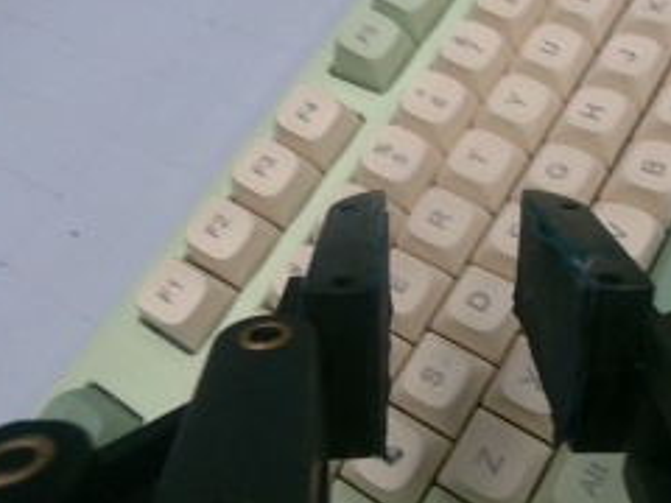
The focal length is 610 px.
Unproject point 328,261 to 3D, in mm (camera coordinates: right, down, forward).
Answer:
(-1, 1, 87)

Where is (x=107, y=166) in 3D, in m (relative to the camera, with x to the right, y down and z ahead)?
(-0.082, -0.031, 0.236)

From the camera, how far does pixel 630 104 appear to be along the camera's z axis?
141 mm

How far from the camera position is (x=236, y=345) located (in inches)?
3.05

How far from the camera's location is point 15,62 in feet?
0.937

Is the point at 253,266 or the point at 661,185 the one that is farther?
the point at 253,266

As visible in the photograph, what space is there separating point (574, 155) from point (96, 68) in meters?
0.205

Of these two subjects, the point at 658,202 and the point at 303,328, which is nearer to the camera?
the point at 303,328

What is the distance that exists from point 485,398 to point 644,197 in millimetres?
58

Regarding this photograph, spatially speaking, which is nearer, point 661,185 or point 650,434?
point 650,434

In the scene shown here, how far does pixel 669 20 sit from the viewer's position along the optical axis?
14.7 centimetres

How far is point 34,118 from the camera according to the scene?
0.861 ft

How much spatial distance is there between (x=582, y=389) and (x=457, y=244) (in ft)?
0.208

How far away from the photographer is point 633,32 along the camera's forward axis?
0.151 meters

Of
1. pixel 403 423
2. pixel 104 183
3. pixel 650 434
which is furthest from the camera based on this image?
pixel 104 183

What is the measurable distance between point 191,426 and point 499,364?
8.0 cm

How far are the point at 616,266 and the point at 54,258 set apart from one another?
197mm

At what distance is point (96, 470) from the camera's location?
0.063 metres

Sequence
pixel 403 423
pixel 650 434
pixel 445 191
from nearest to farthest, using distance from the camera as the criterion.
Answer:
pixel 650 434, pixel 403 423, pixel 445 191

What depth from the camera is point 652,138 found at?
0.449 ft

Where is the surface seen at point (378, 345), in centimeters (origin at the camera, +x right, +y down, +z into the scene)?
(0.6, 1.2, 7.9)

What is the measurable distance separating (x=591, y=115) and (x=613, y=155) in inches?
0.44

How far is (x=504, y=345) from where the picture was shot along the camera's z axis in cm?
12.6
